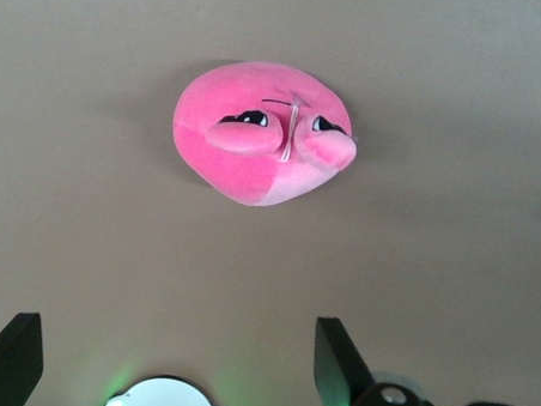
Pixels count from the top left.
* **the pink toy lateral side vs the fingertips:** right
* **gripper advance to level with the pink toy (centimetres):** 20.9
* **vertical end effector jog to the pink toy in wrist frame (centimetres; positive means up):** +7.7
